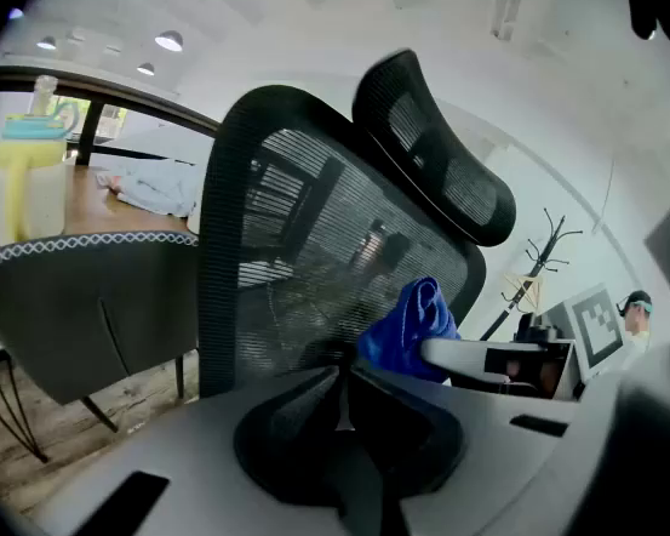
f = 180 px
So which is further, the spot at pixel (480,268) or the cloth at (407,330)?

spot at pixel (480,268)

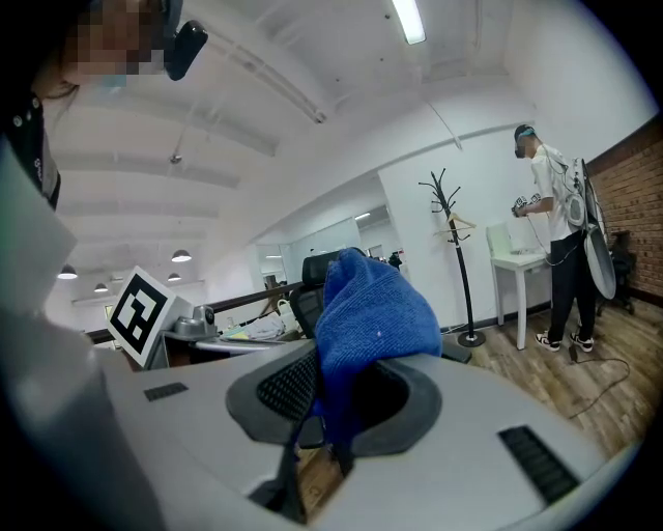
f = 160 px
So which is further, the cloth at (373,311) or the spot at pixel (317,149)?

spot at pixel (317,149)

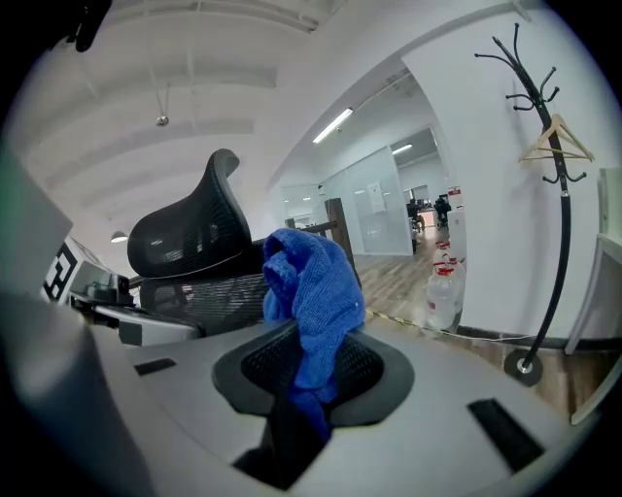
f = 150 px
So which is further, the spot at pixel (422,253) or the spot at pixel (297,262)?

spot at pixel (422,253)

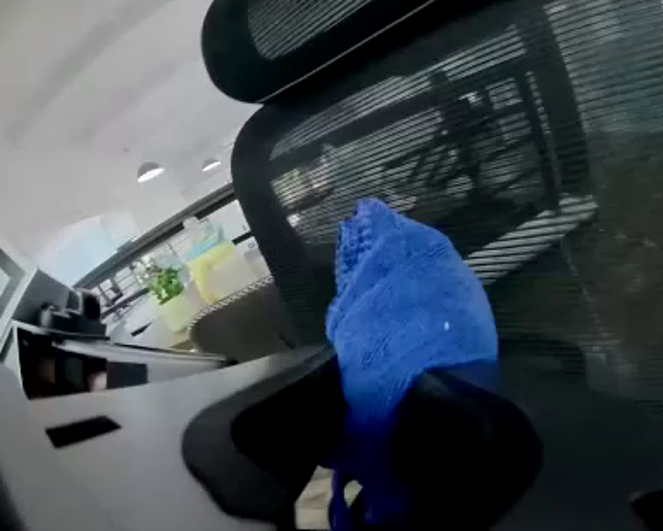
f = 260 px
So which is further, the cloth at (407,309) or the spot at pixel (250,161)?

spot at pixel (250,161)

